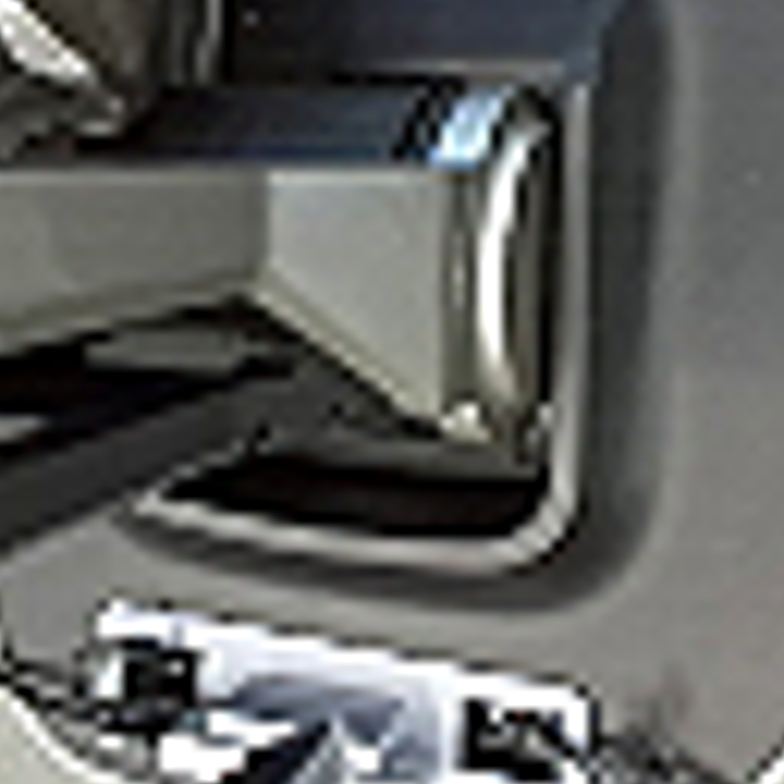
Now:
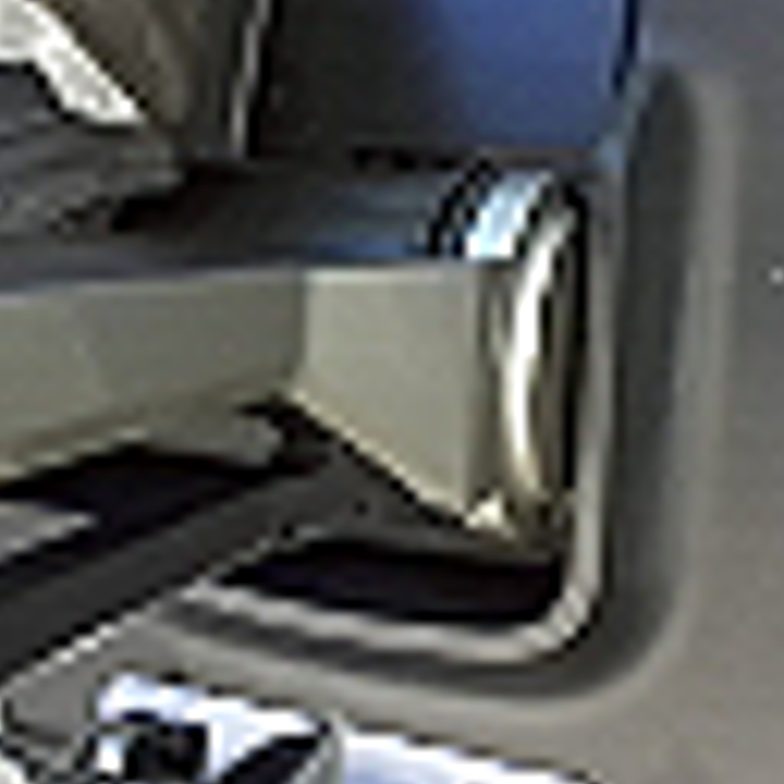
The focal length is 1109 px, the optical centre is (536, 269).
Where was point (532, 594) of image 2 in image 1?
[512, 506]
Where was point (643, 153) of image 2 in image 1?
[607, 75]
